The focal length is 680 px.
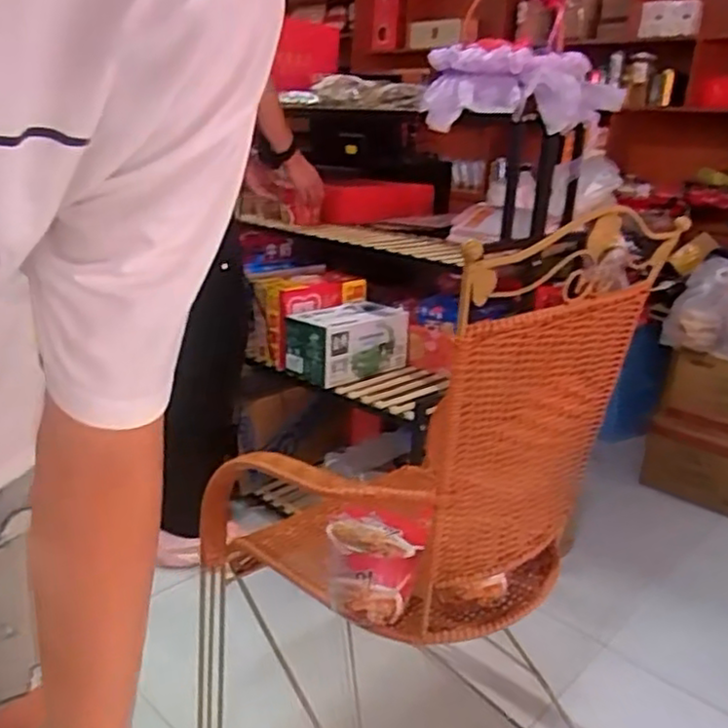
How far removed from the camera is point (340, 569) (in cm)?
85.5

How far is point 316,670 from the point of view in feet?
3.347

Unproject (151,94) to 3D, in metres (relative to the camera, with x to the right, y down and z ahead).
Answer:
(-0.086, -0.109, 0.272)

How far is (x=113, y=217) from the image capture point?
0.315 meters

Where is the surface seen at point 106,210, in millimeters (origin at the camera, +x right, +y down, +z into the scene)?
(-119, -71, 314)

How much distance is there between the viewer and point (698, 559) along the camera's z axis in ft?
6.124

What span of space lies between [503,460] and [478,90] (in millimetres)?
883

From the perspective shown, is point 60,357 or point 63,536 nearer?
point 60,357

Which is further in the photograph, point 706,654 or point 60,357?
point 706,654

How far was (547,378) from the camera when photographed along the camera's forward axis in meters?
0.791

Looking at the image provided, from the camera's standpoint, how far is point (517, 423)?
0.779 m

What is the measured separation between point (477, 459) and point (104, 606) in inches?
17.60

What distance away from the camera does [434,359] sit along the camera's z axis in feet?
5.366

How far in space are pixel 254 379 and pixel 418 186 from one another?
2.961 ft

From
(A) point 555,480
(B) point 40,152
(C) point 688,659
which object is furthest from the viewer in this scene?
(C) point 688,659

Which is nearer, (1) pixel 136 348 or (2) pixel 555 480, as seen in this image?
(1) pixel 136 348

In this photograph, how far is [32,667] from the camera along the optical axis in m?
0.609

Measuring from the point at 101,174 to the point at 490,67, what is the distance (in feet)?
4.079

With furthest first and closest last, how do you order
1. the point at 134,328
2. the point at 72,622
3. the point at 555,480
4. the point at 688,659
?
1. the point at 688,659
2. the point at 555,480
3. the point at 72,622
4. the point at 134,328

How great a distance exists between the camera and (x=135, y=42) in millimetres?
254

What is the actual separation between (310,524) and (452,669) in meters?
0.472

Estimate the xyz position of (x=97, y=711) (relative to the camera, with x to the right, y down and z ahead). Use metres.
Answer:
(-0.159, 0.208, 0.408)

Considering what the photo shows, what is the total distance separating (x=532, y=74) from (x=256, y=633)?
1.173 metres
